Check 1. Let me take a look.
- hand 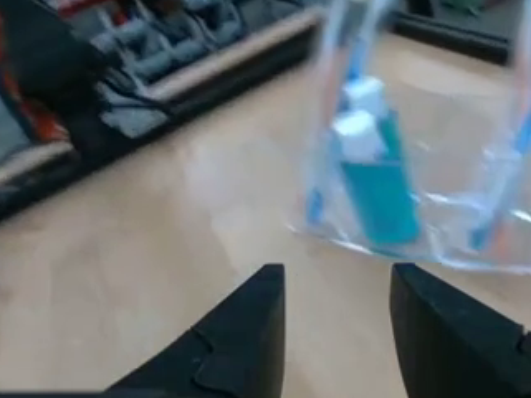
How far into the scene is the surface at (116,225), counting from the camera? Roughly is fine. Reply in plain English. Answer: I'd say 51 centimetres.
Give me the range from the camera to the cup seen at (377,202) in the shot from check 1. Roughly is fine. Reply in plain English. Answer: Somewhere near 33 centimetres.
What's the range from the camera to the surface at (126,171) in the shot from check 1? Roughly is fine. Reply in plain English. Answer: Roughly 59 centimetres.
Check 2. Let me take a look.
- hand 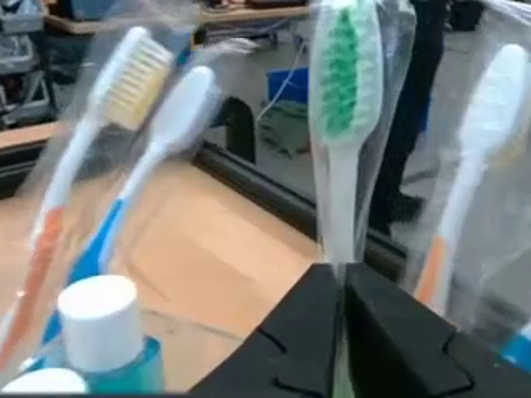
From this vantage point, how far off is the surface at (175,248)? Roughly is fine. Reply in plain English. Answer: The surface at (175,248) sits about 38 centimetres away.
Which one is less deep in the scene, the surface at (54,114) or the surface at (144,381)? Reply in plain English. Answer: The surface at (144,381) is nearer.
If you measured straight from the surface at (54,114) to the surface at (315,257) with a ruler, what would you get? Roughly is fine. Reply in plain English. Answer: Somewhere around 204 centimetres.
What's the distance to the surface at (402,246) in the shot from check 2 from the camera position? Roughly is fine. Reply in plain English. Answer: The camera is 34 centimetres from the surface at (402,246) in the shot from check 2.
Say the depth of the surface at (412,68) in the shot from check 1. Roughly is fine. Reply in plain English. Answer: 55 centimetres.
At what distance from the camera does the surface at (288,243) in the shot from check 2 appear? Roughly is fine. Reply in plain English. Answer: It's roughly 38 centimetres from the lens.
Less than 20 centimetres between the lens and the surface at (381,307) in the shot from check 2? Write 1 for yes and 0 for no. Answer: 1
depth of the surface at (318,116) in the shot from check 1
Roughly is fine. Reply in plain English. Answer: About 36 centimetres from the camera.
